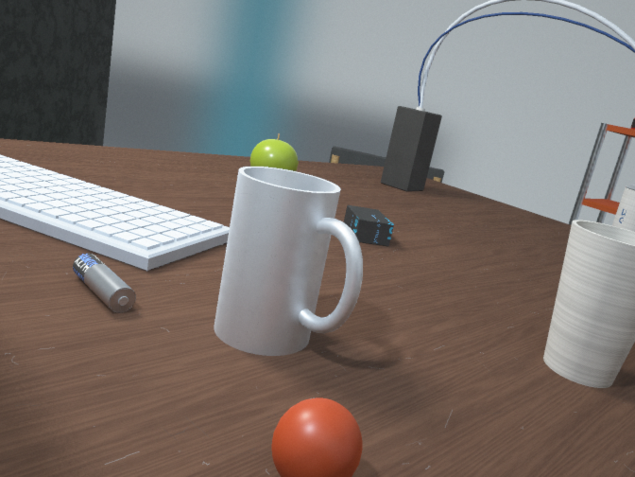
Along the viewing direction, how far away is the mug located at (282, 262)? No need to be exact.
around 333mm
From where the camera stands, is the keyboard located at (70, 208) or the cup located at (604, 299) closer?
the cup
How far away from the viewer does the surface at (311, 172) sit? No need to be exact.
around 1073mm
Answer this for the image: the battery located at (104, 283) closer to the camera than the surface at (39, 376)? Return a boolean.
false
What is the distance between the camera and the surface at (276, 326)? No need to be exact.
around 346mm
Distance from camera to the surface at (117, 311): does it exceed 200mm? Return a boolean.
true
Report the depth value at the surface at (615, 278). No need to be exact.
around 364mm
distance camera the surface at (247, 355)
No need to be exact.
around 346mm
